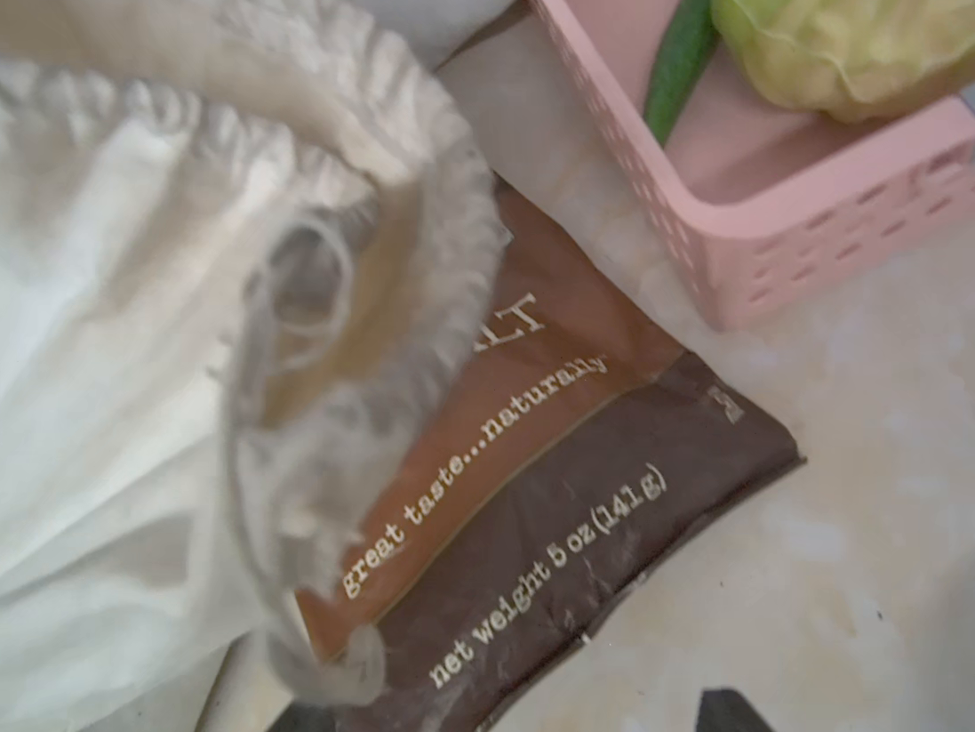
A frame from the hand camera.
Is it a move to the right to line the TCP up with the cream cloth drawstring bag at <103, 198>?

No

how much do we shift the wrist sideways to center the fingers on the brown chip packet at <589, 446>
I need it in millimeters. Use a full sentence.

For the fingers to line up with the brown chip packet at <589, 446>, the hand should shift 22 mm to the right.

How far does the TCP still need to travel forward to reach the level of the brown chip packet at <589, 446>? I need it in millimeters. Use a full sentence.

In the gripper's forward direction, the gap from the tips to the brown chip packet at <589, 446> measures 90 mm.

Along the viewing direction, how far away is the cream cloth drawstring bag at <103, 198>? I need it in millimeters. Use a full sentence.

From where the picture was taken, the cream cloth drawstring bag at <103, 198> is about 83 mm away.

